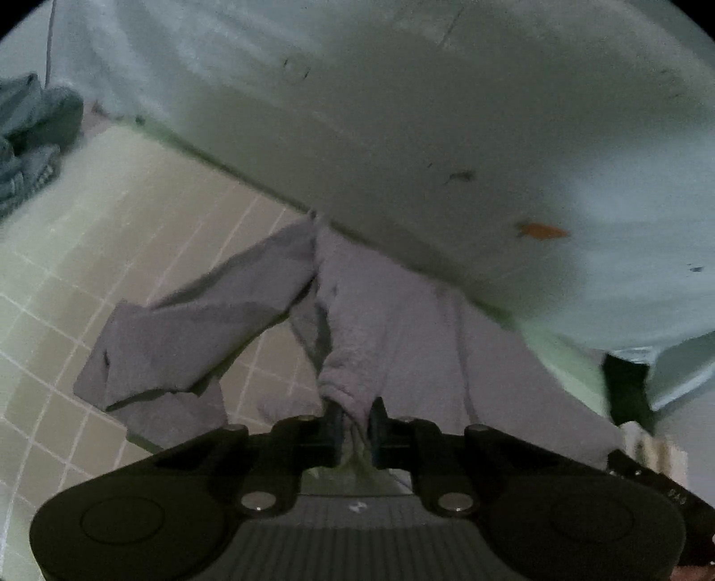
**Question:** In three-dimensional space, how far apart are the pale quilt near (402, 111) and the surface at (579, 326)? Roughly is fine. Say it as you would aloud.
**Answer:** Four hundred sixty-six millimetres

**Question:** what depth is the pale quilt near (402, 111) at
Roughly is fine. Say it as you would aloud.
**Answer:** Two hundred seventy-three millimetres

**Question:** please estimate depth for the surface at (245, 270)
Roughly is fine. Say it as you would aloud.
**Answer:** Two hundred ninety-six millimetres

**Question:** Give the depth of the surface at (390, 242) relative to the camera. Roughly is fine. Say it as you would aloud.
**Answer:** Four hundred twenty-one millimetres

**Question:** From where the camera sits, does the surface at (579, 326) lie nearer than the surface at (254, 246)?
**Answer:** No

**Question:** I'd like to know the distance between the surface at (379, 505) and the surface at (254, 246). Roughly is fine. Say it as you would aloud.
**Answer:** Three hundred three millimetres

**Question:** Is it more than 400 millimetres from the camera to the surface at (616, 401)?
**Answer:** Yes

